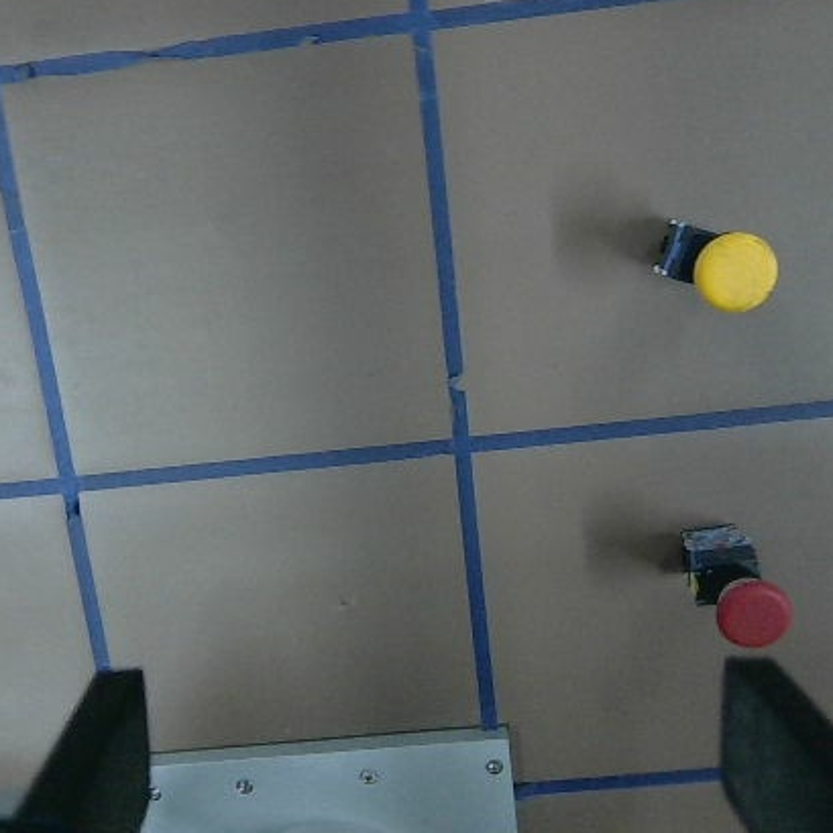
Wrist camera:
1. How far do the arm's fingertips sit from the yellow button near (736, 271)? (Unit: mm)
~349 millimeters
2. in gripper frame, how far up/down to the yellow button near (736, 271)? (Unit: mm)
up 59 millimeters
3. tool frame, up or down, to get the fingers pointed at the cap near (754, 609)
down
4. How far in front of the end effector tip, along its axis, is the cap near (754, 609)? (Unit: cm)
~32.5 centimeters
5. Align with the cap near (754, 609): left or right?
right
